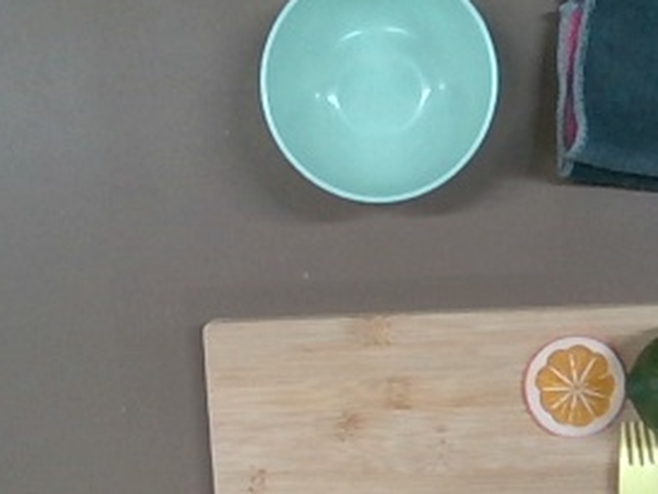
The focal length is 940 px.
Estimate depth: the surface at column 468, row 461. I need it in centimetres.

52.7 cm

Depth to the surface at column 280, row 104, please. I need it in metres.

0.497 m

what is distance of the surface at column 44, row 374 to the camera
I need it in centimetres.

55.6 cm

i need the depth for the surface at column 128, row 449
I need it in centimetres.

55.4 cm

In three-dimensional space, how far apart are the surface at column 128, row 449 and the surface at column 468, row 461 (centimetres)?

20.2 cm

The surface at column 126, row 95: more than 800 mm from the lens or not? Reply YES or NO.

NO

